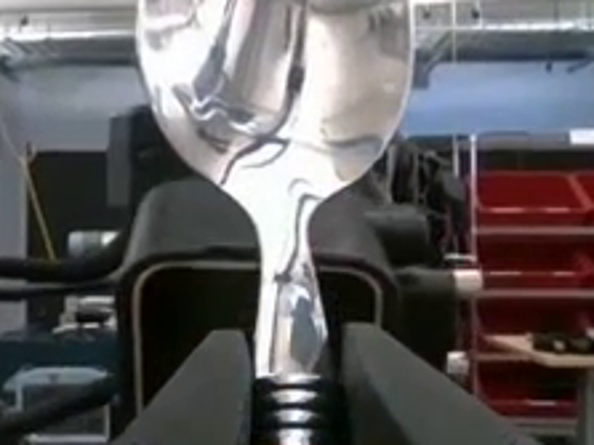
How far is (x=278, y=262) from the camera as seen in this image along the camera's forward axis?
0.11 meters

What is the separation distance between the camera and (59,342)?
92.94 inches

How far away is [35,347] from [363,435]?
2403 mm

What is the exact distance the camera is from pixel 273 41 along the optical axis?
0.12m

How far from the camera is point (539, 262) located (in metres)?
3.82

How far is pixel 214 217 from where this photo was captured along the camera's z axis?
0.15 m

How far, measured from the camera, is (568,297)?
378.0 cm

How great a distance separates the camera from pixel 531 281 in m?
3.80

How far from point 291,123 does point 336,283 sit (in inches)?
1.64

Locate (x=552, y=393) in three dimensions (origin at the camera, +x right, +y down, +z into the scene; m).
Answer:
(1.068, 0.724, 3.823)

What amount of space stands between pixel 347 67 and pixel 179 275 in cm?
5.0

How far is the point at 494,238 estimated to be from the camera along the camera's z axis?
3835 mm

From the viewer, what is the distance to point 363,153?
0.12m

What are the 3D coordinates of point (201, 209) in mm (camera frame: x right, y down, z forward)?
(-18, -2, 156)

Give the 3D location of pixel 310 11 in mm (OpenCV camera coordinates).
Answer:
(1, -28, 115)
